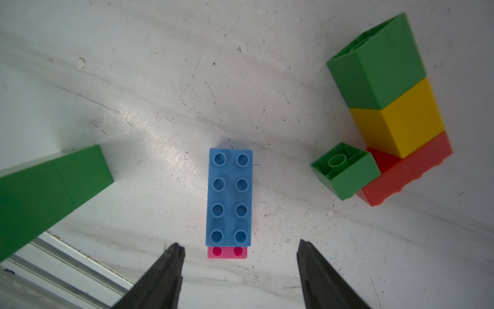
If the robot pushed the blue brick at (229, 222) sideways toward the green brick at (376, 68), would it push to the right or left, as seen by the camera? Right
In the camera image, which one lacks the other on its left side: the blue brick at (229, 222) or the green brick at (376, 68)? The blue brick
